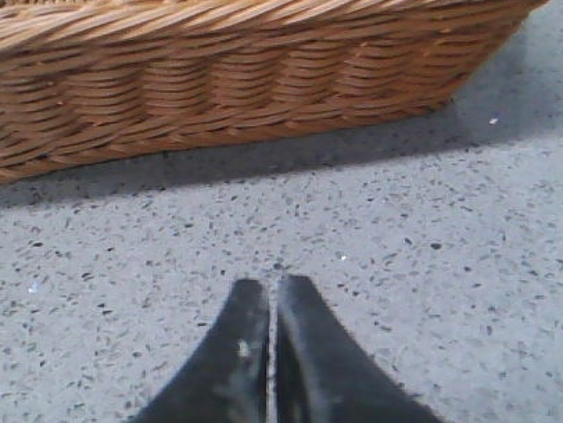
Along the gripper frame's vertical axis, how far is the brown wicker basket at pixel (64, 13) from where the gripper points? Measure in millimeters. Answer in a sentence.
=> Go 46mm up.
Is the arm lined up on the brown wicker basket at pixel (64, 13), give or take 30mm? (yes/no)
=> no
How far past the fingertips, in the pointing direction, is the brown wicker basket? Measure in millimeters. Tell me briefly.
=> Around 84mm forward.
